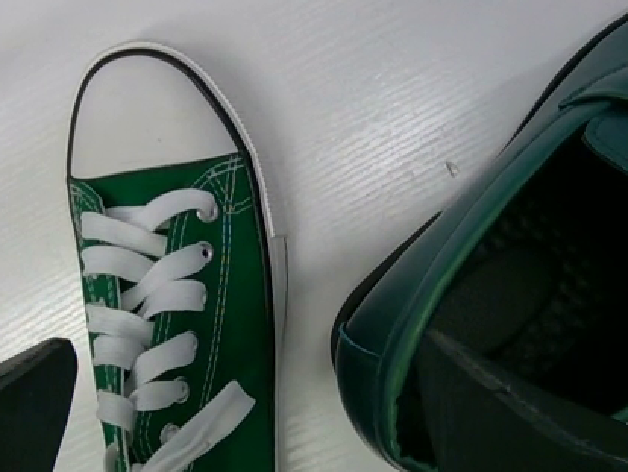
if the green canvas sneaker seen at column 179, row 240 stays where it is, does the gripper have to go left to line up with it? yep
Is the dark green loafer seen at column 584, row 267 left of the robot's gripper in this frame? nope
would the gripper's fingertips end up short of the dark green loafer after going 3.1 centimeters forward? yep
